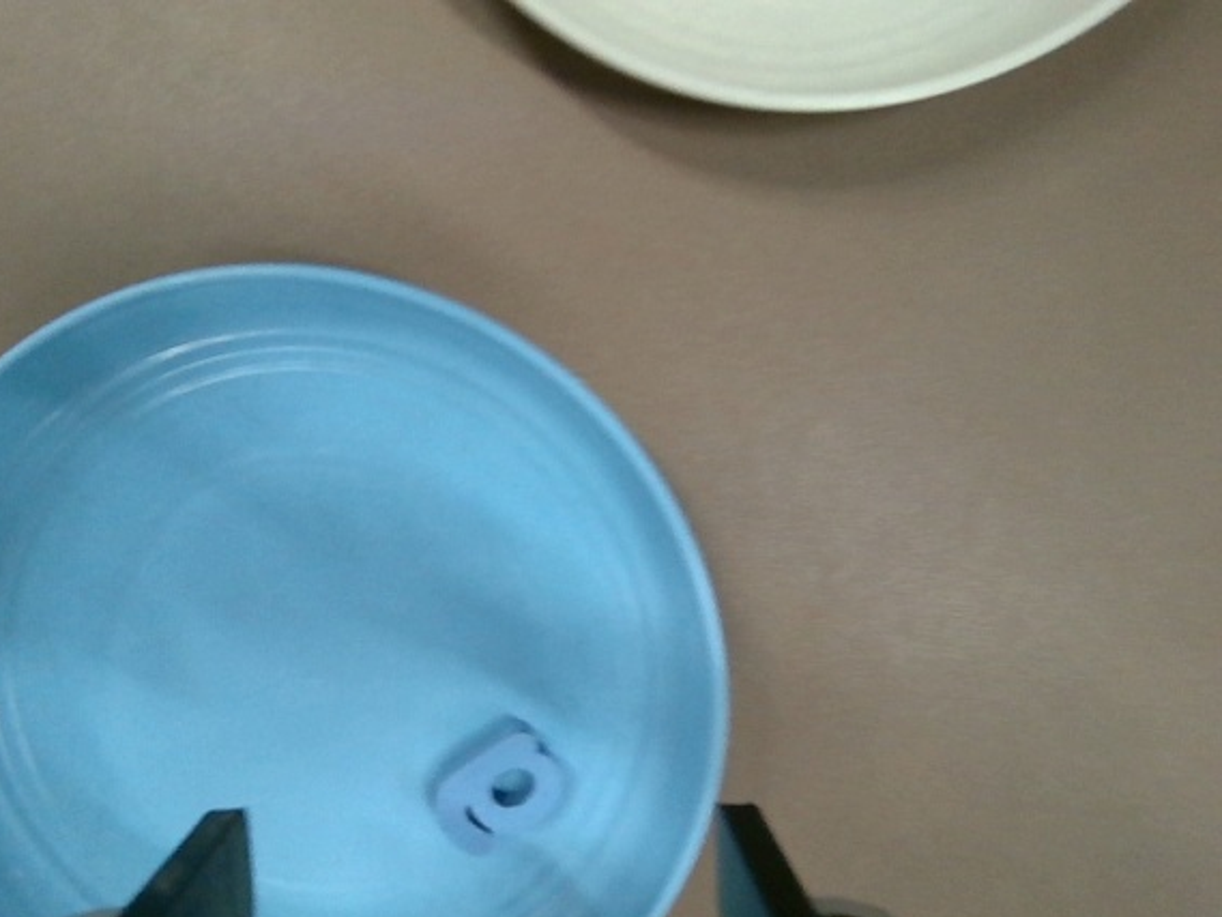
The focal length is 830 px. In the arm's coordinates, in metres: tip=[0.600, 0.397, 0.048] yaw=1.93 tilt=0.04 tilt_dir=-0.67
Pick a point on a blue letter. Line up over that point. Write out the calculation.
Blue letter: at (497, 787)
Going straight down, the gripper lands at: (500, 733)
Gap right in the picture ≈ -0.002 m
Gap up in the picture ≈ -0.015 m
Picture right, in the arm's axes = (cos(yaw), sin(yaw)) = (cos(1.93), sin(1.93)) = (-0.352, 0.936)
Picture up, in the arm's axes = (-sin(yaw), cos(yaw)) = (-0.936, -0.352)
Move = gap right × picture right + gap up × picture up = -0.002 × (-0.352, 0.936) + (-0.015) × (-0.936, -0.352) = (0.015, 0.003) m
Goal = tip + move = (0.600, 0.397) + (0.015, 0.003) = (0.615, 0.400) m
Length of the move = √(0.015² + 0.003²) = 0.015 m
Lined up to begin with (within 0.02 m)? 0.015 < 0.02, so yes
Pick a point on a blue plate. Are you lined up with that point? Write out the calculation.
Blue plate: at (106, 537)
Going straight down, the gripper lands at: (500, 733)
Gap right in the picture ≈ -0.094 m
Gap up in the picture ≈ 0.050 m
Picture right, in the arm's axes = (cos(yaw), sin(yaw)) = (cos(1.93), sin(1.93)) = (-0.352, 0.936)
Picture up, in the arm's axes = (-sin(yaw), cos(yaw)) = (-0.936, -0.352)
Move = gap right × picture right + gap up × picture up = -0.094 × (-0.352, 0.936) + 0.050 × (-0.936, -0.352) = (-0.014, -0.106) m
Goal = tip + move = (0.600, 0.397) + (-0.014, -0.106) = (0.586, 0.291) m
Length of the move = √((-0.014)² + (-0.106)²) = 0.107 m
Lined up (within 0.02 m)? 0.107 ≥ 0.02, so no
